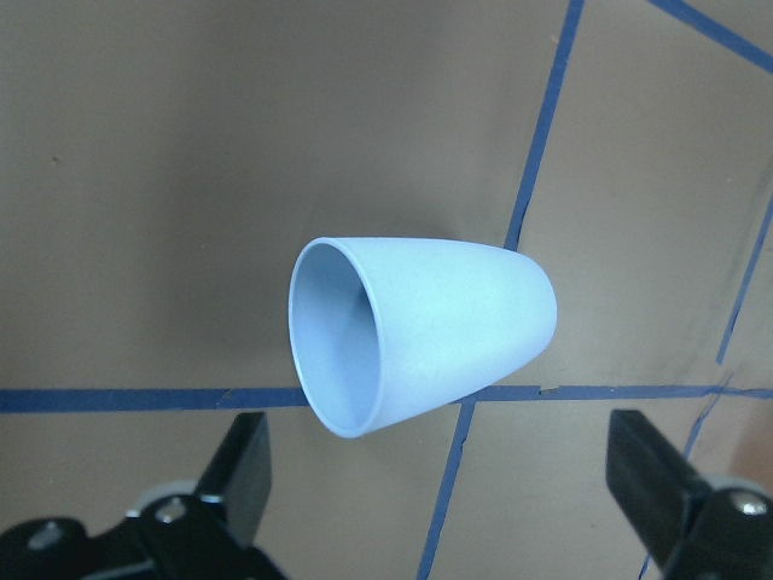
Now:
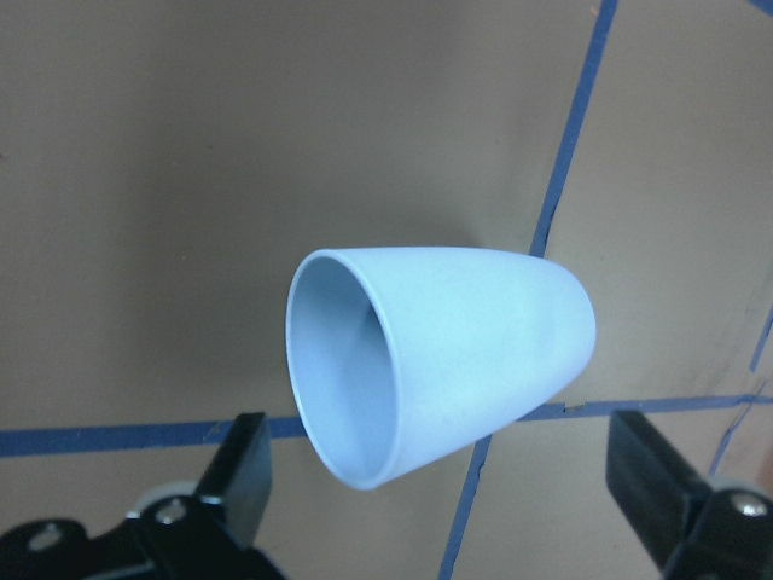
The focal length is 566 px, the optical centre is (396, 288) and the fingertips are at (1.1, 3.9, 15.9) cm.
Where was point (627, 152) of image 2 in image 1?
[590, 162]
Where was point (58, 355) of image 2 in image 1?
[94, 327]
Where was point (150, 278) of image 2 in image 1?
[173, 263]
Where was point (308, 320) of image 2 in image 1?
[308, 299]
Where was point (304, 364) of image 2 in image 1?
[304, 337]
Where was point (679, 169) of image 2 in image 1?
[639, 178]
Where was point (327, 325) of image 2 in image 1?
[325, 305]
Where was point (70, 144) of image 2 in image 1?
[110, 150]
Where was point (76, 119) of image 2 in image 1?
[116, 129]
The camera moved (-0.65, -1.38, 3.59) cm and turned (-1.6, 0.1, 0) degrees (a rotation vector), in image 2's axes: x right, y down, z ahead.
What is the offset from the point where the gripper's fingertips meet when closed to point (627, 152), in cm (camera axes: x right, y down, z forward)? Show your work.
Match in image 1: (590, 162)
Lens distortion: small
With the camera's turn undone = (590, 162) rotated by (1.6, -0.1, 0) degrees = (590, 145)
Shift in x = 590 - 627 = -37 px
Pixels from centre = 590 - 396 = 194 px
Depth = (focal length * move right - pixels from centre * move ahead) / shift = (566 * (-0.65) - 194 * 3.59) / (-37) = (-367.9 - 696.46) / (-37) = -1064.36 / (-37) = 28.8 cm
Right of the camera = (x - centre x) * depth / focal length = (627 - 396) * 28.8 / 566 = 11.8 cm
Down from the camera = (y - centre y) * depth / focal length = (152 - 288) * 28.8 / 566 = -6.9 cm
Offset = (right, down, depth) - fingertips = (11.8, -6.9, 28.8) - (1.1, 3.9, 15.9) = (10.7, -10.8, 12.9) cm
Between the fingers? no
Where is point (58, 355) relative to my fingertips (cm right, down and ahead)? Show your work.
Match in image 1: (94, 327)
Lens distortion: small
With the camera's turn undone = (94, 327) rotated by (1.6, -0.1, 0) degrees = (93, 311)
Shift in y = 311 - 355 = -44 px
Pixels from centre = 311 - 288 = 23 px
Depth = (focal length * move down - pixels from centre * move ahead) / shift = (566 * (-1.38) - 23 * 3.59) / (-44) = (-781.08 - 82.57) / (-44) = -863.65 / (-44) = 19.6 cm
Right of the camera = (x - centre x) * depth / focal length = (58 - 396) * 19.6 / 566 = -11.7 cm
Down from the camera = (y - centre y) * depth / focal length = (355 - 288) * 19.6 / 566 = 2.3 cm
Offset = (right, down, depth) - fingertips = (-11.7, 2.3, 19.6) - (1.1, 3.9, 15.9) = (-12.8, -1.6, 3.7) cm
Between the fingers? no
